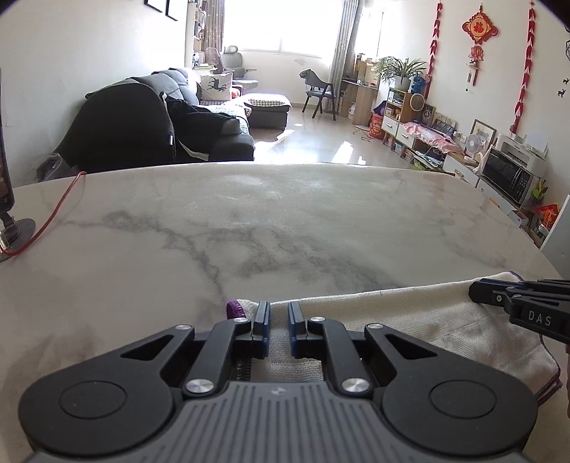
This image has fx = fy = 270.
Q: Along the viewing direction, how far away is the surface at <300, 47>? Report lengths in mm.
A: 3464 millimetres
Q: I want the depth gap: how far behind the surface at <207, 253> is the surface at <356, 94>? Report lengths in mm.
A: 3375 millimetres
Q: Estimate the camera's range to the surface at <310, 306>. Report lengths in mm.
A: 165 millimetres
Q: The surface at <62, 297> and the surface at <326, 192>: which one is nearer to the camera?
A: the surface at <62, 297>
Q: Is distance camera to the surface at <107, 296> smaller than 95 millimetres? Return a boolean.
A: false
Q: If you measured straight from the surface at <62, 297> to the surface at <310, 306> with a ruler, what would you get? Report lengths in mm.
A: 191 millimetres
